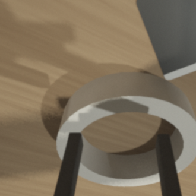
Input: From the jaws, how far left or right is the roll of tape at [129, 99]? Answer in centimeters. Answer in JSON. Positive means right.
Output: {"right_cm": 0.6}
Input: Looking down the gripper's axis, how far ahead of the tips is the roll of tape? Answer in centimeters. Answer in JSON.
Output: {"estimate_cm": 1.6}
